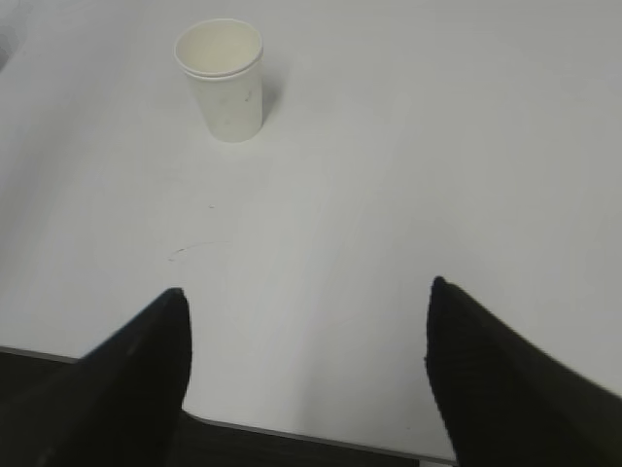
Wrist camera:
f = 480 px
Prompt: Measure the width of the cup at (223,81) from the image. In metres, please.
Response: 0.062 metres

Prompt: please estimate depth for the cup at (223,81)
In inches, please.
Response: 15.1 inches

